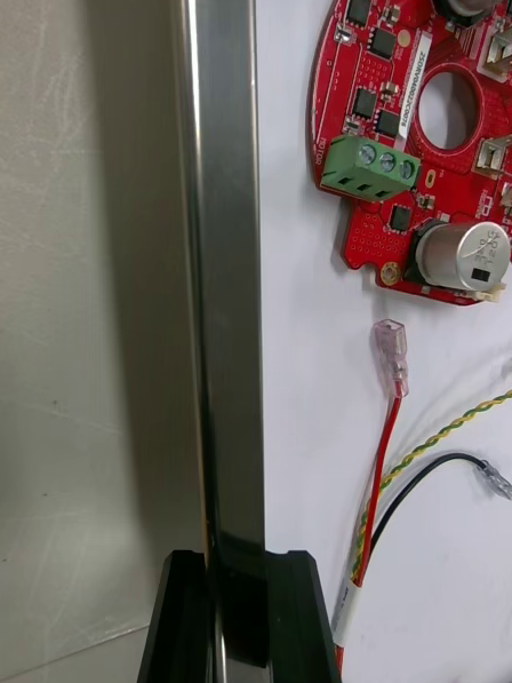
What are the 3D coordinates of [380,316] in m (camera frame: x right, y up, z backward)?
(0.036, 0.007, -0.133)

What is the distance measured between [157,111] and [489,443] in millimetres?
162

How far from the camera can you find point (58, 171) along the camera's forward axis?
0.09 metres

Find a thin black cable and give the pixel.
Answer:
[428,468]

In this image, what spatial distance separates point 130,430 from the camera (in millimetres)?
104

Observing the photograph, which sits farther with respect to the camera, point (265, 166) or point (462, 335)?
point (462, 335)

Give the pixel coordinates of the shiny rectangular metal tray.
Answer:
(230, 265)

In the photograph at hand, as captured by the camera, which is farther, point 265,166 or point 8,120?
point 265,166

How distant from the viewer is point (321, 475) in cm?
13.6

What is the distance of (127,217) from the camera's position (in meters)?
0.09

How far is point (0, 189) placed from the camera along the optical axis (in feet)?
0.26

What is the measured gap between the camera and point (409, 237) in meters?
0.12

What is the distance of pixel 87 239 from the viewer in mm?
90

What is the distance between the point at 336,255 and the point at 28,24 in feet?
0.27

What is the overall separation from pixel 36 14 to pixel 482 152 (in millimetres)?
106

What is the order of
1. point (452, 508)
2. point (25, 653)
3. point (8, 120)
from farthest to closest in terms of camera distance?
point (452, 508) > point (25, 653) > point (8, 120)

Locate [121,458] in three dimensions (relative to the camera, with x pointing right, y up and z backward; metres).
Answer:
(-0.031, -0.027, -0.104)

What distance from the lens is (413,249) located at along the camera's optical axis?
0.383 feet
